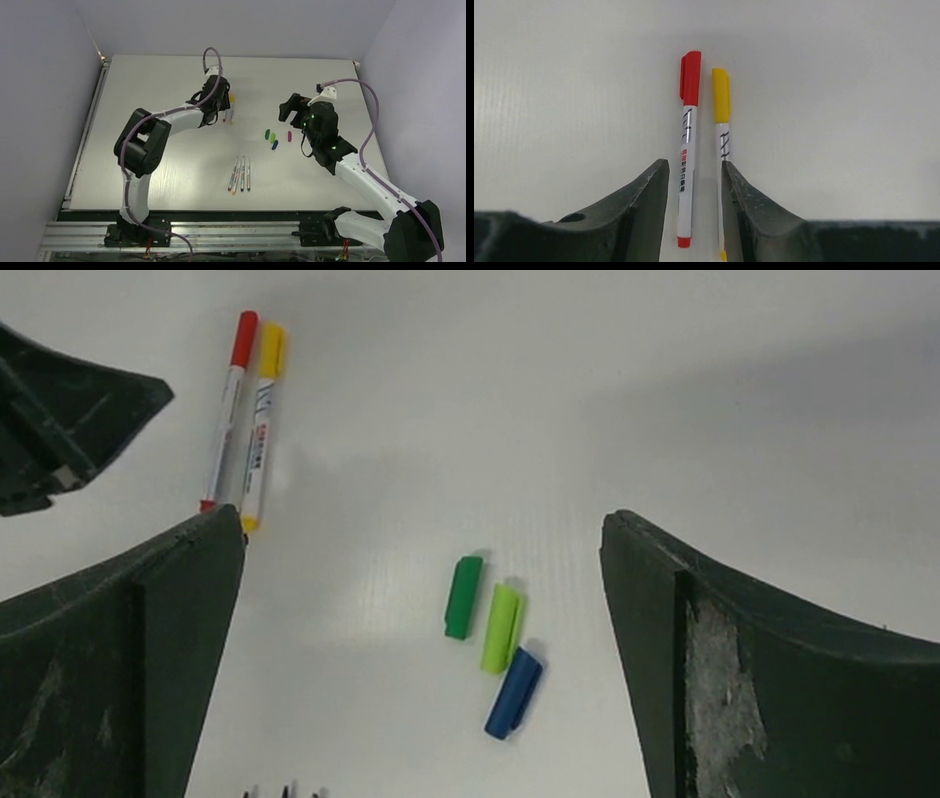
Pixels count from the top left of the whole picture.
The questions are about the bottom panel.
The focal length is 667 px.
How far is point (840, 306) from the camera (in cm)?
32.8
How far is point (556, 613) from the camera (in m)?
0.321
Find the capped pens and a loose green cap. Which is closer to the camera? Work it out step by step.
Capped pens: at (260, 428), depth ≈ 41.7 cm
Loose green cap: at (464, 598), depth ≈ 33.1 cm
Comparison: 33.1 < 41.7
Closer to the camera: loose green cap
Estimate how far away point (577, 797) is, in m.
0.290
